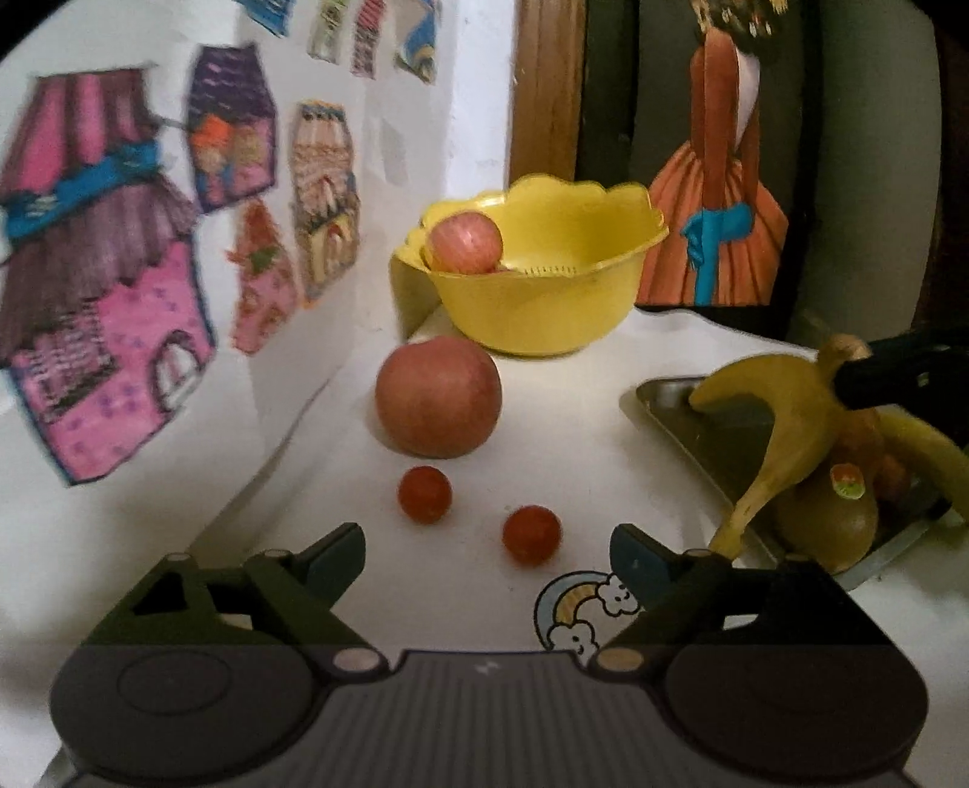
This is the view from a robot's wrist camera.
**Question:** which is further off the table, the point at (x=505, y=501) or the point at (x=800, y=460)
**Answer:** the point at (x=800, y=460)

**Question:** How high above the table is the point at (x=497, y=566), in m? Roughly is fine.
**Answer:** 0.00 m

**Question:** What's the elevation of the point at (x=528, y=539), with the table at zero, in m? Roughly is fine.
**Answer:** 0.02 m

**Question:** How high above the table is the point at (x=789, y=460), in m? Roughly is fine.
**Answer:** 0.05 m

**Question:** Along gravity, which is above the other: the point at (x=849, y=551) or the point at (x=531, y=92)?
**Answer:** the point at (x=531, y=92)

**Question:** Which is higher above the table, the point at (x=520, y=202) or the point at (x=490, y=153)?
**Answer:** the point at (x=490, y=153)

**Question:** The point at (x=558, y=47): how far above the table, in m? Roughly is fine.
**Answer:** 0.31 m

